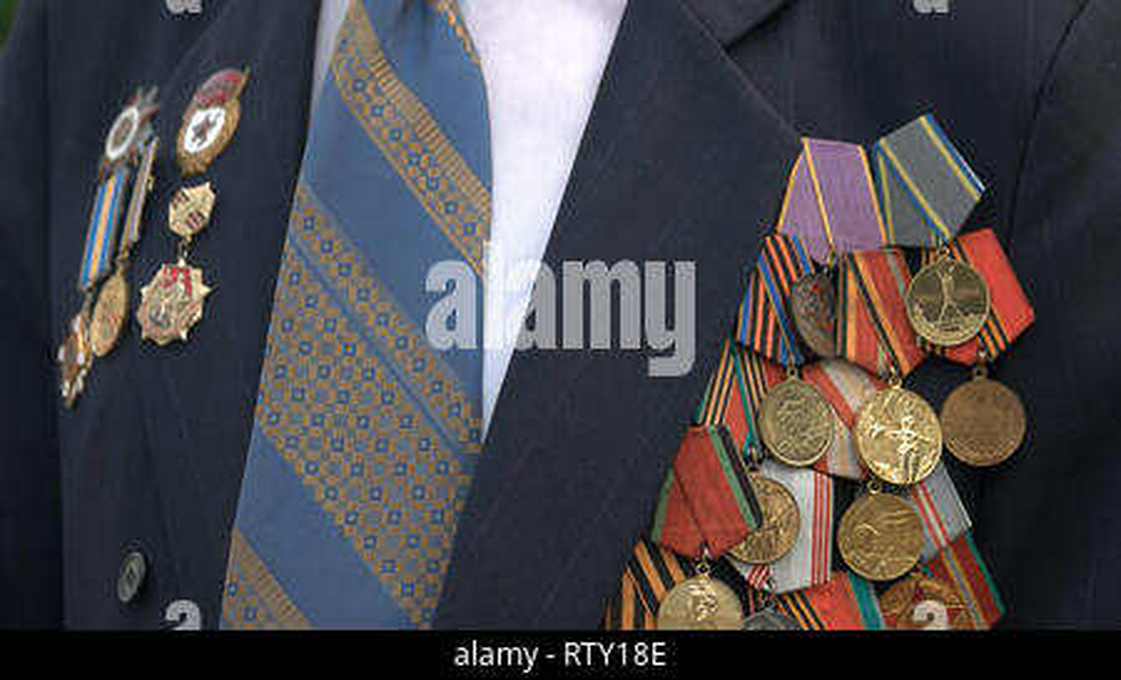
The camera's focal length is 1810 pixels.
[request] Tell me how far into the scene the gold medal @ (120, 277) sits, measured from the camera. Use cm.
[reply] 66.2
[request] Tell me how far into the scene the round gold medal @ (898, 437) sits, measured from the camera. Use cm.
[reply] 58.6
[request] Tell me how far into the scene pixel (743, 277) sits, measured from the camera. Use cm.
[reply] 57.7
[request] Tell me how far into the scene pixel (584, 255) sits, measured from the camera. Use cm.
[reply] 57.2
